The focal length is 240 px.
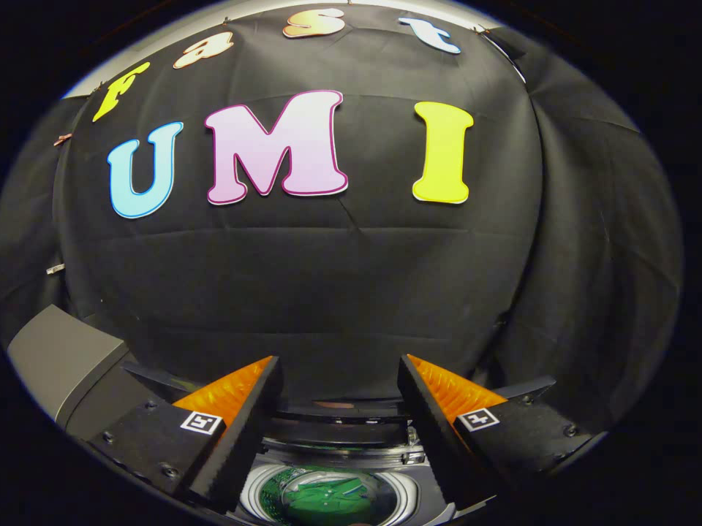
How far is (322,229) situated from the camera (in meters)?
0.575

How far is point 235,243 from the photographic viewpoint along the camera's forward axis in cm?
57.1

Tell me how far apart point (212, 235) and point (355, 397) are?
83.9 cm

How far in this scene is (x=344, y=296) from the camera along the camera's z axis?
638mm

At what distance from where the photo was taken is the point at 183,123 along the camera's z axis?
42.6cm

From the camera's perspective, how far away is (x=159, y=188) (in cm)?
48.6

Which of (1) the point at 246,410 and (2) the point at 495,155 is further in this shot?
(2) the point at 495,155

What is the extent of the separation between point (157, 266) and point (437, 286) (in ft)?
2.866

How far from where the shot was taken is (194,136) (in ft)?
1.481

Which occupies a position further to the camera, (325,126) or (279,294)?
(279,294)

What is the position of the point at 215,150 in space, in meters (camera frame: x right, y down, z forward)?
(-0.356, -0.347, 0.479)

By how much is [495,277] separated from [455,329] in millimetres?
239

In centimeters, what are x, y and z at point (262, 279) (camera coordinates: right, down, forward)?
(-23.9, 5.1, 60.8)

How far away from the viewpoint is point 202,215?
1.756ft

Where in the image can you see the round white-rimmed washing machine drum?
(327, 497)

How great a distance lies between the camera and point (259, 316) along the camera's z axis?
644mm

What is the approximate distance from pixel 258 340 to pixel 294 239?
39.1 centimetres
